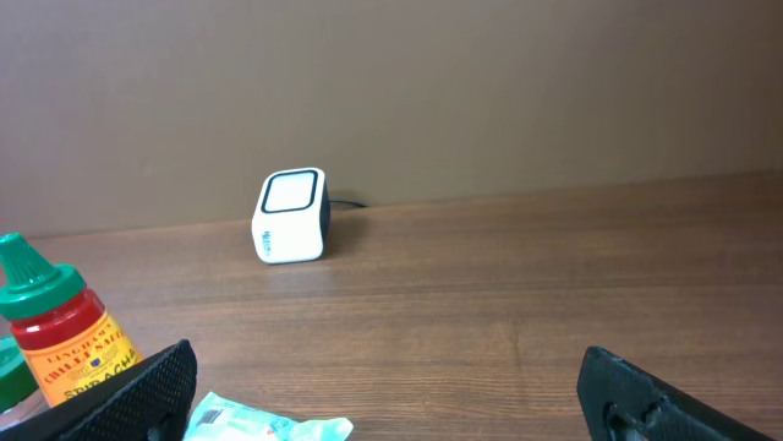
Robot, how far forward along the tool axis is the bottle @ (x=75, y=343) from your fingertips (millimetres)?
109
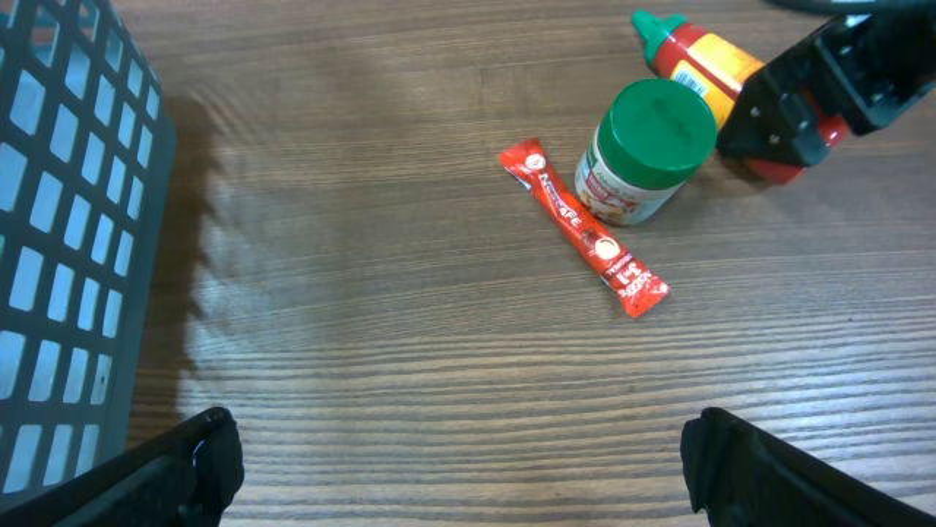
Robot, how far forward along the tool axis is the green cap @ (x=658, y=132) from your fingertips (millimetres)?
217
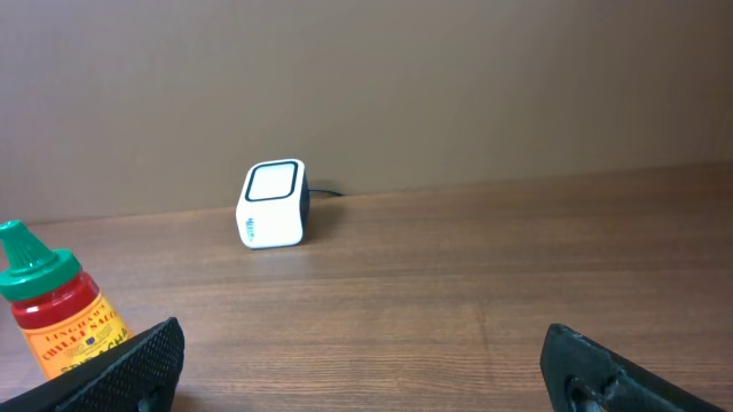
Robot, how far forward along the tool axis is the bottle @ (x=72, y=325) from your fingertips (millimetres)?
108
